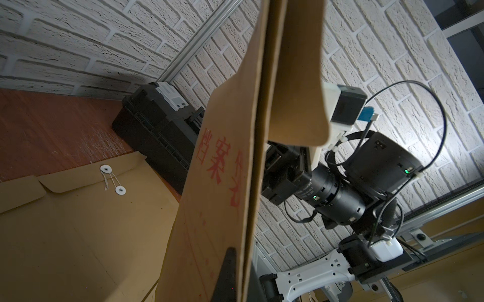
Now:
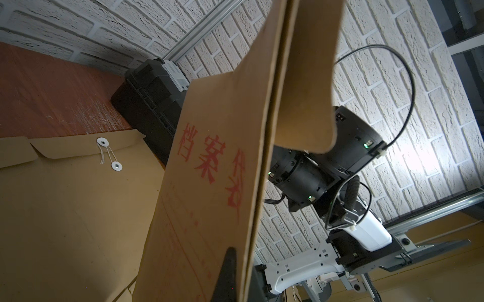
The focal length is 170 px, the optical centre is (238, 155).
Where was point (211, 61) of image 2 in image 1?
[204, 75]
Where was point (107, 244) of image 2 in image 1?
[115, 268]
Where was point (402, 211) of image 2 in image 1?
[414, 205]
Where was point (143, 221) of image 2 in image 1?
[148, 241]
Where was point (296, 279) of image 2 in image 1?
[309, 288]
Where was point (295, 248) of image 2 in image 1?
[307, 252]
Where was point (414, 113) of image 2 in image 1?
[416, 103]
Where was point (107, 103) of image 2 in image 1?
[109, 129]
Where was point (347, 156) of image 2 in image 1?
moved
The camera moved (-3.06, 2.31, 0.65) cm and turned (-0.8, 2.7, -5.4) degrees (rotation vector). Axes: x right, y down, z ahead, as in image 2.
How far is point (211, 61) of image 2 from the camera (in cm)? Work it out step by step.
Match in image 1: (204, 75)
Lens distortion: small, but non-square pixels can throw off triangulation
Estimated depth ~ 68.8 cm
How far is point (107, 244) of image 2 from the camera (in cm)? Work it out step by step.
Match in image 1: (115, 268)
Lens distortion: small, but non-square pixels can throw off triangulation
Estimated depth ~ 30.8 cm
